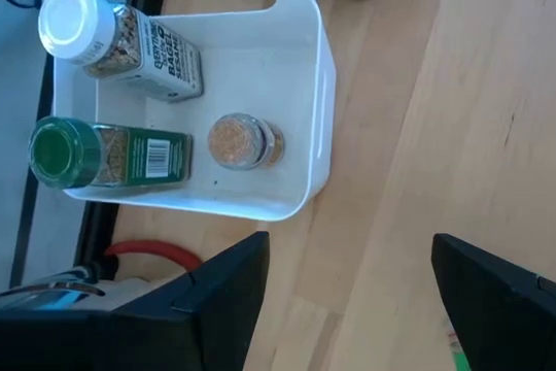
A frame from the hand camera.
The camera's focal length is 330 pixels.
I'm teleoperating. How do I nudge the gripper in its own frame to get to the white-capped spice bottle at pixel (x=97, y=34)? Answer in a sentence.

It's 14.1cm to the left, 7.4cm up and 11.5cm forward in the gripper's frame.

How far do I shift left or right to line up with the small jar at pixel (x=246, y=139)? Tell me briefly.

It's 5.9cm to the left.

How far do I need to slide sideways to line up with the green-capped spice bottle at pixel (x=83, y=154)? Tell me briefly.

Around 15.1cm to the left.

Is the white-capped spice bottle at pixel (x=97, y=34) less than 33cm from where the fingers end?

yep

